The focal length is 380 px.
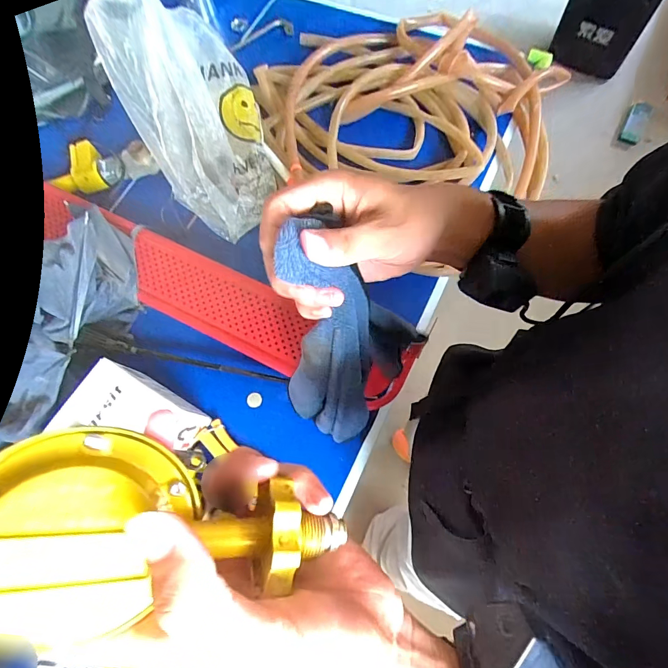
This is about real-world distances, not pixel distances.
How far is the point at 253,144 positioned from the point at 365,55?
1.497 ft

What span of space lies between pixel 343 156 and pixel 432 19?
1.974 ft

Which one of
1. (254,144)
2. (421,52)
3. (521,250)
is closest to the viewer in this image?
(521,250)

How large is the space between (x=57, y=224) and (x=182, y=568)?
39.18 inches

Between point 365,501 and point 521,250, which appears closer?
point 521,250

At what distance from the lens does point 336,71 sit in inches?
41.10

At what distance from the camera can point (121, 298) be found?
2.553 ft

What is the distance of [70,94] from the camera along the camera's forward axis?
42.97 inches

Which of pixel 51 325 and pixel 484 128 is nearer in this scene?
pixel 51 325

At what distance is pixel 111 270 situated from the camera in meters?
0.762

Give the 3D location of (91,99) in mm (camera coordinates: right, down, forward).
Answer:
(-638, -618, 1068)

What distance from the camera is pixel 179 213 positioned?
89.1 centimetres

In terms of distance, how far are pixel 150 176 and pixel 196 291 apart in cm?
36.4

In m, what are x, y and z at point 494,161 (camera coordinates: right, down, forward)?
(0.370, -0.394, 0.862)

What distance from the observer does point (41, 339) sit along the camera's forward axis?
26.47 inches

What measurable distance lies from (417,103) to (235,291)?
24.70 inches

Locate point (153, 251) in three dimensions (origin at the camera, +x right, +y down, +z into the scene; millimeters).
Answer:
(-373, -169, 821)

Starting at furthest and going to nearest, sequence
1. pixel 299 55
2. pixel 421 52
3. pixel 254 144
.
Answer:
1. pixel 299 55
2. pixel 421 52
3. pixel 254 144

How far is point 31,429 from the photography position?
68.0 cm

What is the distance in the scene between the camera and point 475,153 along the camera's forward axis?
0.854 m

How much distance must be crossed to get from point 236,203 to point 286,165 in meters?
0.162

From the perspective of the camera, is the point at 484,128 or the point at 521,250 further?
the point at 484,128

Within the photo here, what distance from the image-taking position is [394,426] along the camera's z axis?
56.15 inches
